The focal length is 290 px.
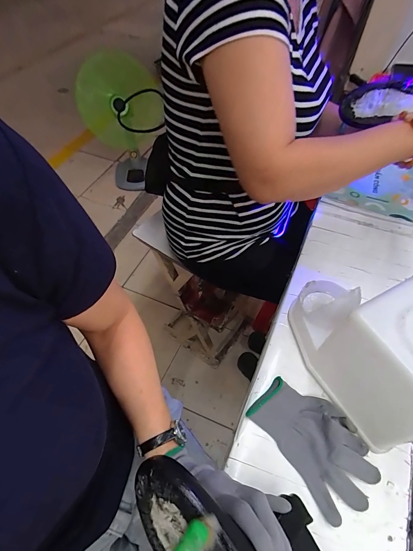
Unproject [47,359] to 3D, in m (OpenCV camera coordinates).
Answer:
(-0.106, 0.057, 0.195)

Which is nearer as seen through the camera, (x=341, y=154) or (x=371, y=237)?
(x=341, y=154)

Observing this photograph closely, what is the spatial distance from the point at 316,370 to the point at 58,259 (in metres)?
0.391

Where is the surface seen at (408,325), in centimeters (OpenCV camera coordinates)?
(22.6, 5.7, 31.8)

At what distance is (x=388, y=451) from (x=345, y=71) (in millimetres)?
1256

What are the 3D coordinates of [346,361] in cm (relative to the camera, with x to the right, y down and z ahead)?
(19.0, 11.8, 38.2)

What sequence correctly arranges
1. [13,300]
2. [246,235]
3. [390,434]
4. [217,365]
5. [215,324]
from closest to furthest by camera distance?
[13,300] < [390,434] < [246,235] < [215,324] < [217,365]

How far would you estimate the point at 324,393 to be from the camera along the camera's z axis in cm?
41.9

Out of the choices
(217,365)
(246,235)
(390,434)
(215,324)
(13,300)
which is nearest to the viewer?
(13,300)

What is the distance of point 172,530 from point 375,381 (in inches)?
10.90

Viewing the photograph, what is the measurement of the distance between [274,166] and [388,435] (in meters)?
0.368

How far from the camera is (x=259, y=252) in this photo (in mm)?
817

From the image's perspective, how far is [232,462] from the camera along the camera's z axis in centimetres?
36.5

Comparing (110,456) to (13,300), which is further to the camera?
(110,456)

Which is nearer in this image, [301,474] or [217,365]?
[301,474]

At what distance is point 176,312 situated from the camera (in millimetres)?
1404

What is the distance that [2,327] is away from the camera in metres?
0.162

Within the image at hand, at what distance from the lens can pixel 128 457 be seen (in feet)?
1.179

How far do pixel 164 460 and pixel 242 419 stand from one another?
181 mm

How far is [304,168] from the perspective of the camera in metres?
0.392

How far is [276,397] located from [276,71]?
429 mm

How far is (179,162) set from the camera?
0.585 metres

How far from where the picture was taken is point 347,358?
0.378 m
